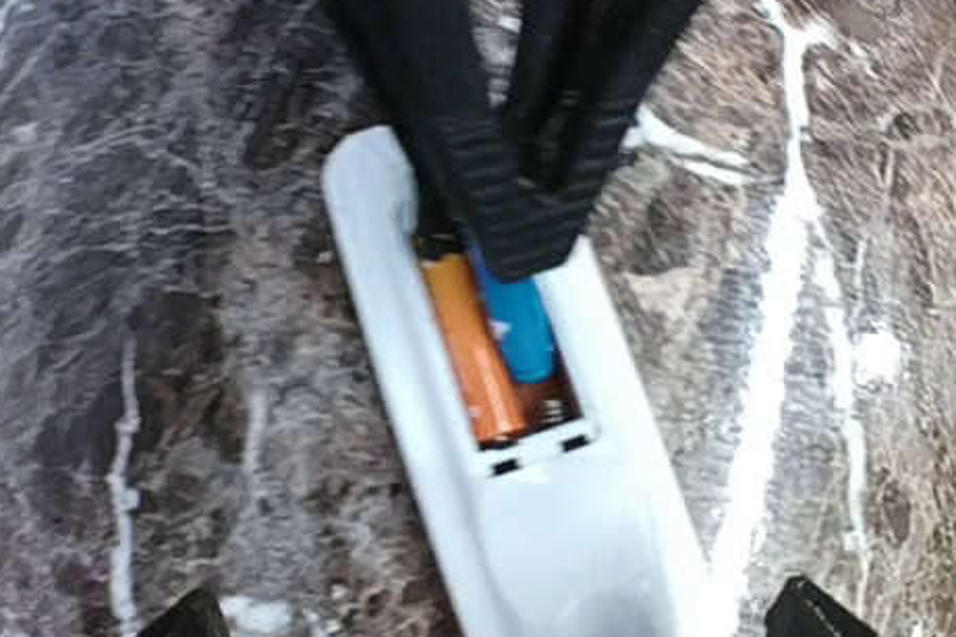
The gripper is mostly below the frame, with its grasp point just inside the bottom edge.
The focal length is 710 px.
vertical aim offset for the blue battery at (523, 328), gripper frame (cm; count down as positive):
-2.2
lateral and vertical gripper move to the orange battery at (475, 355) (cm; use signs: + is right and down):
[-0.4, -1.5]
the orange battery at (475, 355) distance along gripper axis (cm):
5.1
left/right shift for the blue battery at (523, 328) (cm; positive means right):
0.4
